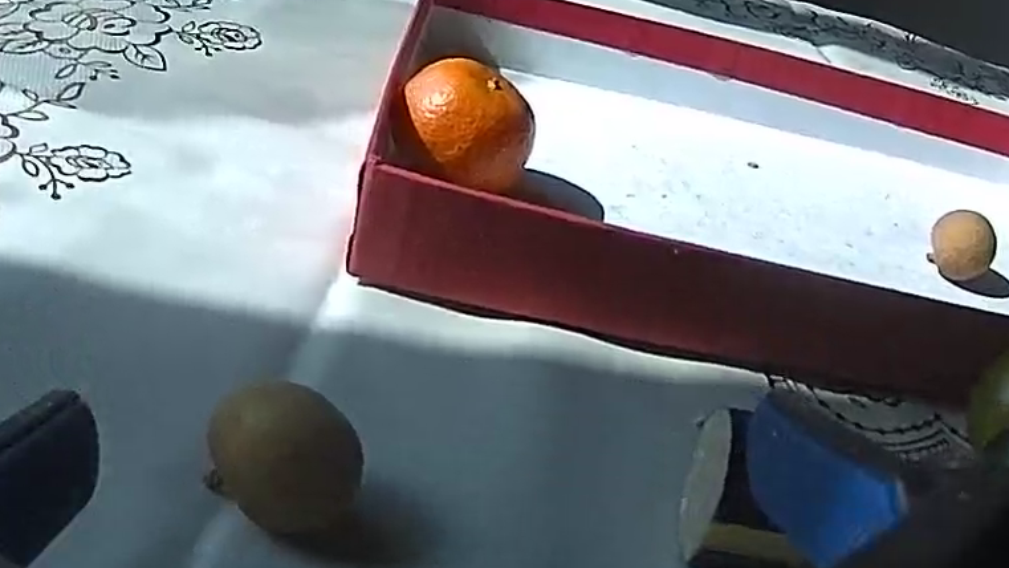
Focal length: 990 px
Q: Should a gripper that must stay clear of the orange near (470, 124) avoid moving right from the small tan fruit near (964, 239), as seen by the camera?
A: No
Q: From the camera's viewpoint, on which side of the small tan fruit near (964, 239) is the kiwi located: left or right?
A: Left
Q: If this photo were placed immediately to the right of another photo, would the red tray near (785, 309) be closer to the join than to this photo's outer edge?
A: No
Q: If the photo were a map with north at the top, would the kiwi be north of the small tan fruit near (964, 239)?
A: No
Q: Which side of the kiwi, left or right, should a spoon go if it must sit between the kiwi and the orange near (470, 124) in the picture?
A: Right
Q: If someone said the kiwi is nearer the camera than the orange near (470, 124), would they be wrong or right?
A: Right
